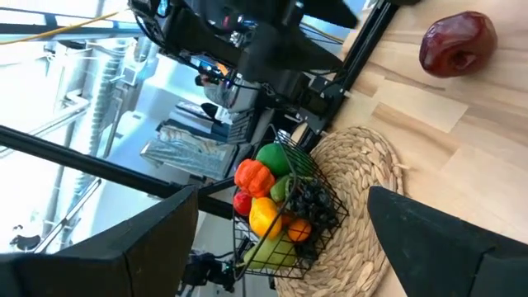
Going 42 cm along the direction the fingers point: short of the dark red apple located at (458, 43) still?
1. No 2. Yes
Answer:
1
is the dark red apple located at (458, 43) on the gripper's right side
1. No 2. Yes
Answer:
2
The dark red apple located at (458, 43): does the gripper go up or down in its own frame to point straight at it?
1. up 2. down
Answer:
1
